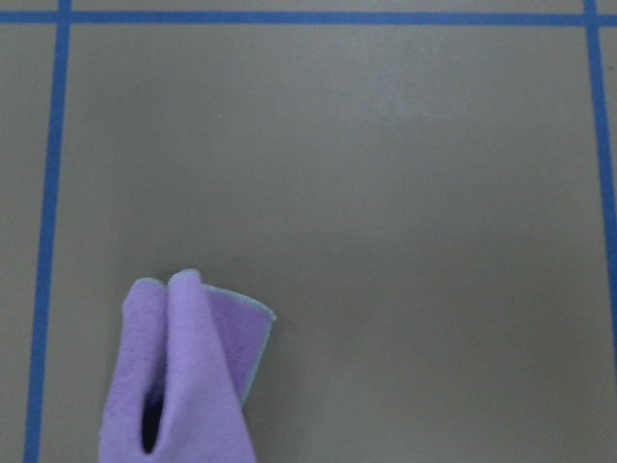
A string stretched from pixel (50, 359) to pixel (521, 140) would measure 0.359 meters.
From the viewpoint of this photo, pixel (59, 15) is 0.327 meters away.
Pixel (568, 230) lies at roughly 0.312 meters from the camera.
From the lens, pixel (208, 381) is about 0.237 meters away.
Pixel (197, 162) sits 0.315 meters from the camera.
